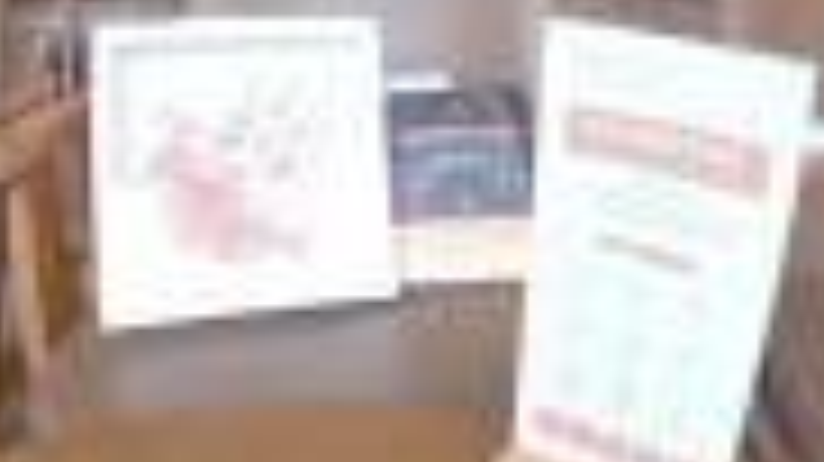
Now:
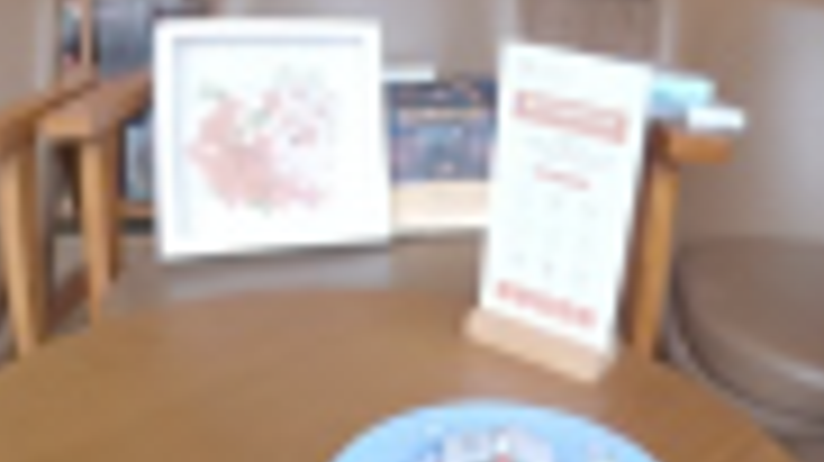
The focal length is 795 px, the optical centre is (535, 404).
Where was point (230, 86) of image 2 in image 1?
[189, 104]
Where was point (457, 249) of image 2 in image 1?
[484, 303]
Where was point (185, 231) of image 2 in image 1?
[132, 291]
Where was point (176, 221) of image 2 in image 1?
[120, 280]
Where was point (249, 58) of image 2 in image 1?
[211, 69]
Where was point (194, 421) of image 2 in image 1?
out of view
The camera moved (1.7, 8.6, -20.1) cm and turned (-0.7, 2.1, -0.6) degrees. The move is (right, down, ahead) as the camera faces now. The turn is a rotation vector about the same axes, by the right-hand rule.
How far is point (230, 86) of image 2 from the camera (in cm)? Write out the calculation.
In image 1: (189, 104)
Lens distortion: too large to triangulate
Depth ~ 83.5 cm
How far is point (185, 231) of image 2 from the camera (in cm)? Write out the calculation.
In image 1: (132, 291)
Lens distortion: too large to triangulate
Depth ~ 83.4 cm
